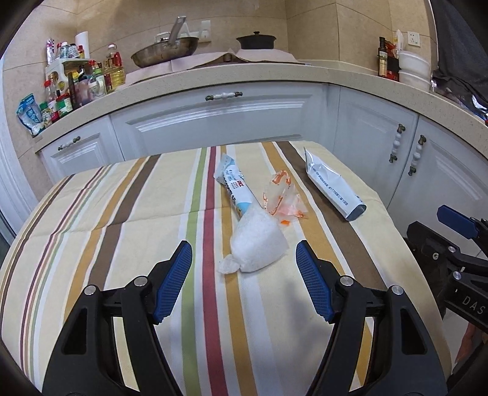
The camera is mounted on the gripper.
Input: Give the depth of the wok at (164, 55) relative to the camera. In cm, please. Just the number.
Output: 52.7
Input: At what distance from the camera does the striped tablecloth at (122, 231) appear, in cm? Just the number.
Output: 20.5
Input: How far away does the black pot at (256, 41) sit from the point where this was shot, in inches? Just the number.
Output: 24.6
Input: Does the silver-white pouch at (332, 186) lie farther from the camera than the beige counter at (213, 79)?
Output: No.
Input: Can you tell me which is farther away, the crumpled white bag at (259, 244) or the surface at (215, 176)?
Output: surface at (215, 176)
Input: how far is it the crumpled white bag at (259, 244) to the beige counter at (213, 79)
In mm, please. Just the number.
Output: 523
